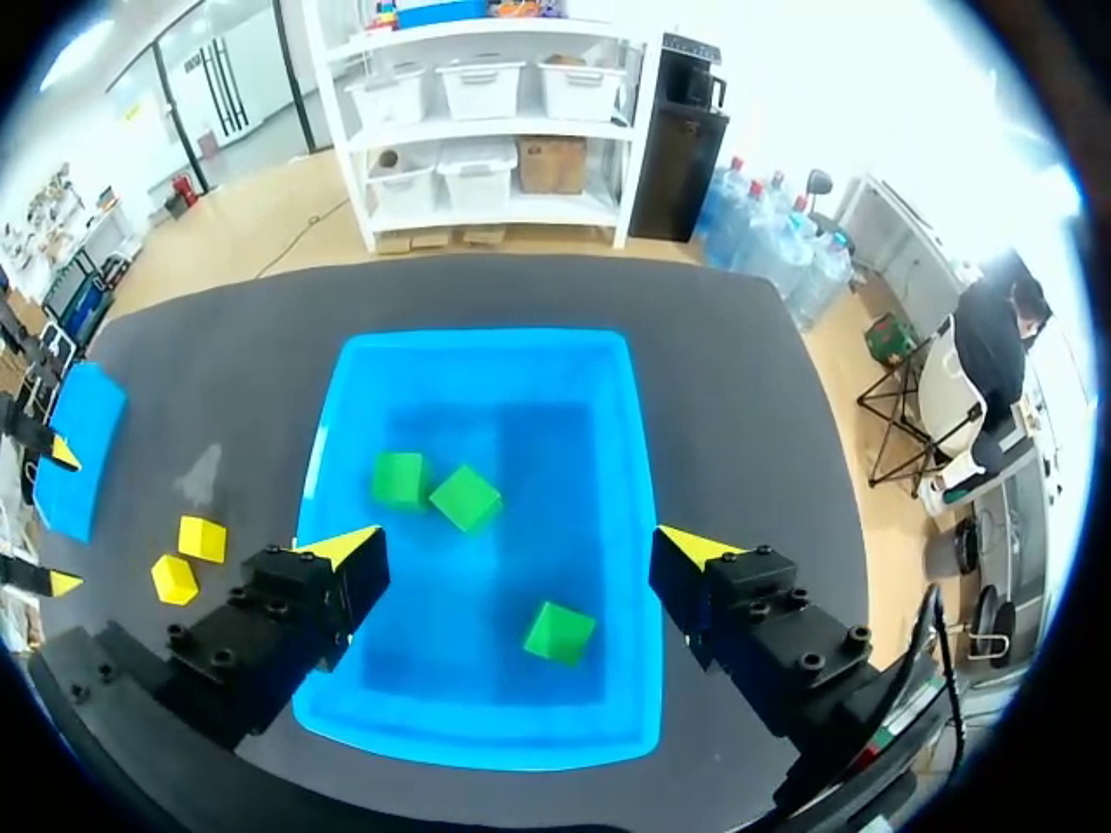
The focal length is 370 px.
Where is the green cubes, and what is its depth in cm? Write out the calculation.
Position in the image: (466, 498)
Edge pixels: (447, 520), (487, 481)
Apparent size = sqrt((487 - 447)^2 + (520 - 481)^2) = 56 px
Real size ≈ 3.1 cm
Depth = focal length * real size / apparent size = 370 * 3.1 / 56 = 20.5 cm
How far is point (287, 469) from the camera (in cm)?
23.6
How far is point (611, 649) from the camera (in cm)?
17.1
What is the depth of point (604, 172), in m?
1.44
